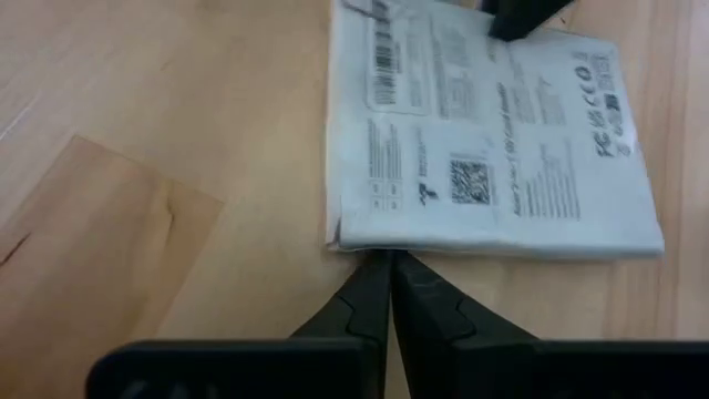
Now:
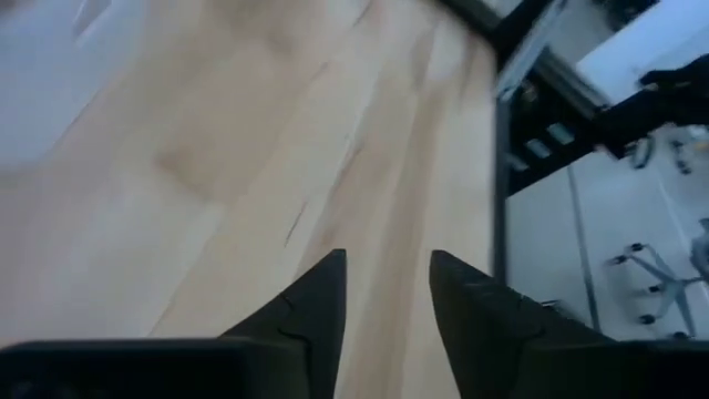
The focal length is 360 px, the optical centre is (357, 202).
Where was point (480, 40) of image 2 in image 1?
out of view
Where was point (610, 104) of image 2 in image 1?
out of view
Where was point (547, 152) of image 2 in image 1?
out of view
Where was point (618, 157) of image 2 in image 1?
out of view
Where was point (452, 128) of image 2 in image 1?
out of view
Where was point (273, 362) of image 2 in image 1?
on the gripper
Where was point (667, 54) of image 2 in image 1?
out of view
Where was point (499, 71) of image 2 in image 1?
out of view
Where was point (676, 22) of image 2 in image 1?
out of view
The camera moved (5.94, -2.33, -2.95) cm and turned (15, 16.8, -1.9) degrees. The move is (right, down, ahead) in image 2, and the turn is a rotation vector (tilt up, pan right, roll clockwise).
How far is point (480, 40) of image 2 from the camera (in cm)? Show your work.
Match in image 1: out of view, so can't triangulate
Depth ≈ 50.5 cm
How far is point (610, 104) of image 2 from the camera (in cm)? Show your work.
Match in image 1: out of view, so can't triangulate
Depth ≈ 58.3 cm
